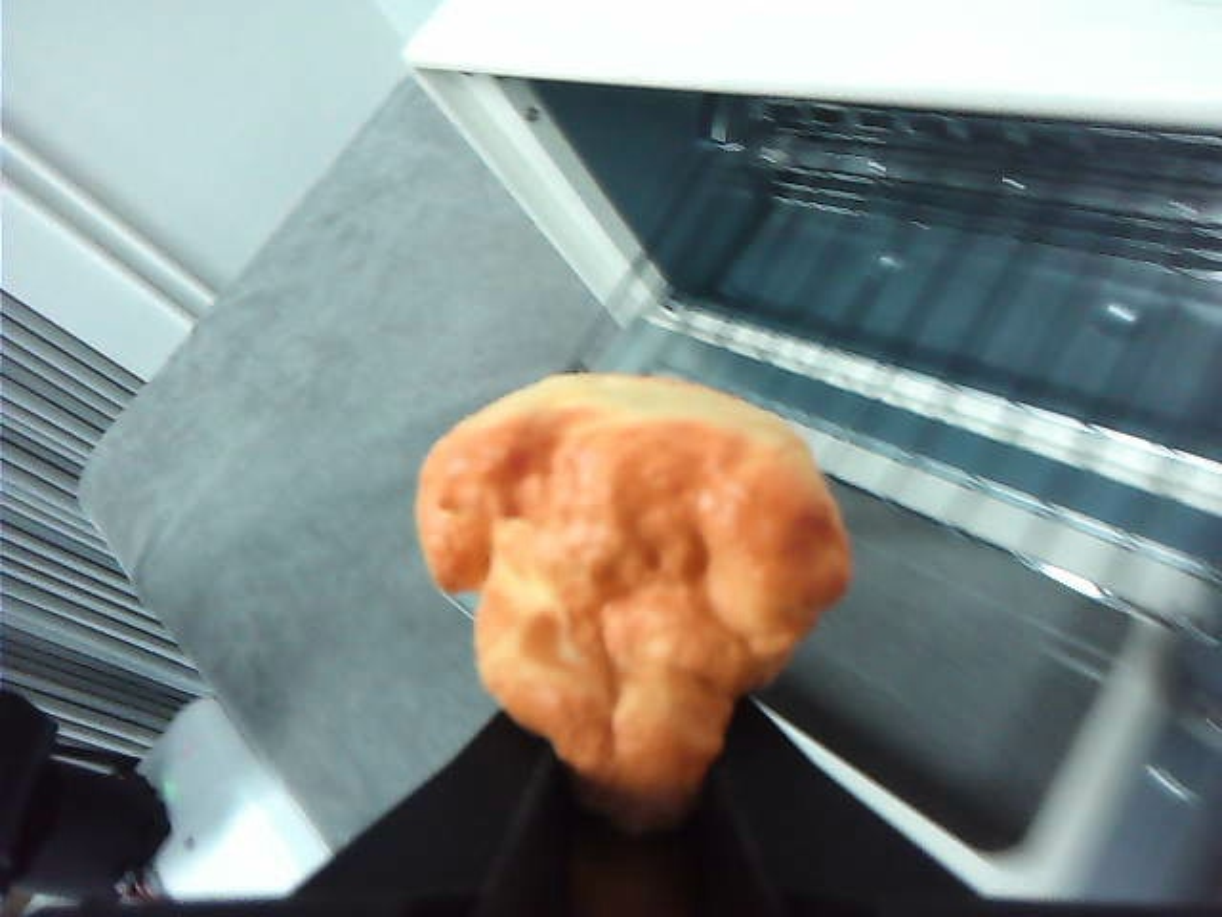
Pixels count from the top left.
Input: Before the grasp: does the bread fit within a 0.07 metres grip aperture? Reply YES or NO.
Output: YES
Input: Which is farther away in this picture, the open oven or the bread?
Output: the open oven
